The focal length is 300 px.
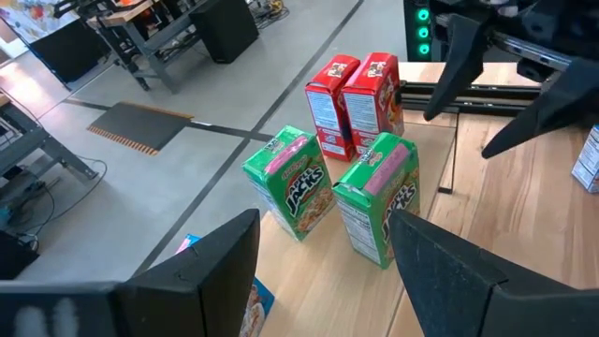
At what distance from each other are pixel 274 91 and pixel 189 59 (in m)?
1.766

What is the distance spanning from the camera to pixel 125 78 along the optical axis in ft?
13.498

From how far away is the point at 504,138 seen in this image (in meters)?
0.203

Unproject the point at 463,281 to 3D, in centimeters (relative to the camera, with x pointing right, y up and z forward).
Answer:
(3.5, -2.4, 6.5)

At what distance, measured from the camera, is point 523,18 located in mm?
210

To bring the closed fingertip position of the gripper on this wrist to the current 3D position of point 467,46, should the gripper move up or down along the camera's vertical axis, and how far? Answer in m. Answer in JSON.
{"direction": "up", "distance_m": 0.112}

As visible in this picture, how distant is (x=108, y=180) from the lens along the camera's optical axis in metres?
2.553

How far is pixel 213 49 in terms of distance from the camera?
329.6 centimetres

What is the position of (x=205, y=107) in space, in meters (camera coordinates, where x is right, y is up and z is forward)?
(-0.915, 0.607, 2.883)

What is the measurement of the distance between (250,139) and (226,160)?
252 mm

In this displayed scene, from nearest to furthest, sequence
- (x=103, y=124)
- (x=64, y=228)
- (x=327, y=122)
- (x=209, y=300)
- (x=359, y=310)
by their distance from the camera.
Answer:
(x=209, y=300)
(x=359, y=310)
(x=327, y=122)
(x=64, y=228)
(x=103, y=124)

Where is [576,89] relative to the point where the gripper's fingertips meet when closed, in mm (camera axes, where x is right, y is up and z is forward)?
(156, 68, 72)

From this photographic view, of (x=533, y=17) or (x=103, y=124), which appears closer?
(x=533, y=17)

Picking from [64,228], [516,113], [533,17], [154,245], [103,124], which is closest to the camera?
[533,17]

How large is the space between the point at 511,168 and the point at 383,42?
99.97 inches

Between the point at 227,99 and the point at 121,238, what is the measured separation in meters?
1.491

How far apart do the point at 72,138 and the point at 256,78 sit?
2.213 meters

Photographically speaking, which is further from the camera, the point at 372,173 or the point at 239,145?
the point at 239,145

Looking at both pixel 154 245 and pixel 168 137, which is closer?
pixel 154 245

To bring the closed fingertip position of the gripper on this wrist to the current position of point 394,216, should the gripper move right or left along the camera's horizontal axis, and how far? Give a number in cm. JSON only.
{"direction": "right", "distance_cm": 2.2}

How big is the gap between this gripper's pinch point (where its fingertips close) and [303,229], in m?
0.263

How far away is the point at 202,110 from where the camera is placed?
9.382 feet

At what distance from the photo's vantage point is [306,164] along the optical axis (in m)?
0.318

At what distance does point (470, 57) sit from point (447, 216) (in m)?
0.328

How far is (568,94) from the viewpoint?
0.184 metres

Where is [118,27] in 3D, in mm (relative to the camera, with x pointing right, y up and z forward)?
(-1797, 1407, 2942)

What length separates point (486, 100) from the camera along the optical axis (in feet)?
2.029
